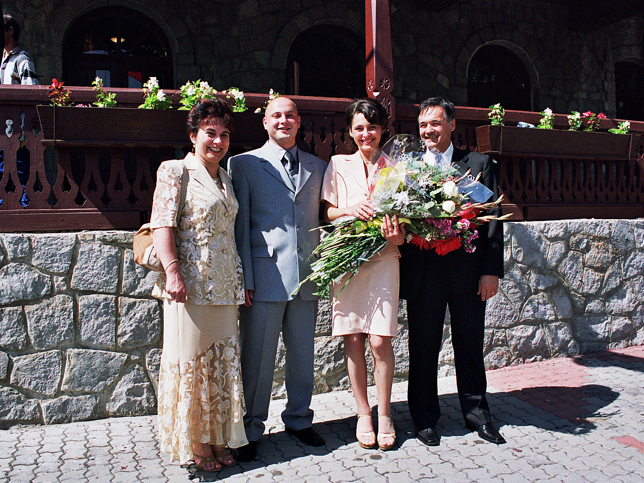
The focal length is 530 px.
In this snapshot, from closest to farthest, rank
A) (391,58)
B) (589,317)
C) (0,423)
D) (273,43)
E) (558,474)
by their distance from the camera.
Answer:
(558,474) < (0,423) < (391,58) < (589,317) < (273,43)

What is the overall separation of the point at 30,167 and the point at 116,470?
7.32ft

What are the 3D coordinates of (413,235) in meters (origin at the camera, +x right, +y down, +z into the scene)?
(0.53, -0.04, 3.05)

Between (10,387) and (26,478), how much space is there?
38.3 inches

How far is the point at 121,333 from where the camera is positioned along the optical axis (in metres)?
3.83

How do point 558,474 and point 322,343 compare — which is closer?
point 558,474

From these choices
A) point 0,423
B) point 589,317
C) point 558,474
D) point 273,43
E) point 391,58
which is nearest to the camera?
point 558,474

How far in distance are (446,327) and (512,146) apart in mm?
1839

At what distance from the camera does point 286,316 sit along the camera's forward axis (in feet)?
10.7

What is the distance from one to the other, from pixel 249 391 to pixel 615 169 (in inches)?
209

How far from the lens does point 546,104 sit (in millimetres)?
8526

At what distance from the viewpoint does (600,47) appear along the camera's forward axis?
896cm

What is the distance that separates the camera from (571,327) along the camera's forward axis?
531cm

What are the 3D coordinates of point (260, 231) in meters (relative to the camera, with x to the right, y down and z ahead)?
(-0.37, -0.06, 3.14)

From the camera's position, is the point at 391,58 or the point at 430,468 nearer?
the point at 430,468

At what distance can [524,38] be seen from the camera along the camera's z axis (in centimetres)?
840

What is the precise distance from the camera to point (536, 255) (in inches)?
201

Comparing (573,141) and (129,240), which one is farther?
(573,141)

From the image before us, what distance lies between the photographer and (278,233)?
3150 millimetres

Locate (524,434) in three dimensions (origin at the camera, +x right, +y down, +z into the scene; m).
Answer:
(1.33, 1.26, 3.43)

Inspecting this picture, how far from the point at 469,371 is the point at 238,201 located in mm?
1839

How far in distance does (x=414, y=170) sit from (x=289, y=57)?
5034 mm

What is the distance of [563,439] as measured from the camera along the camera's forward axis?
336 cm
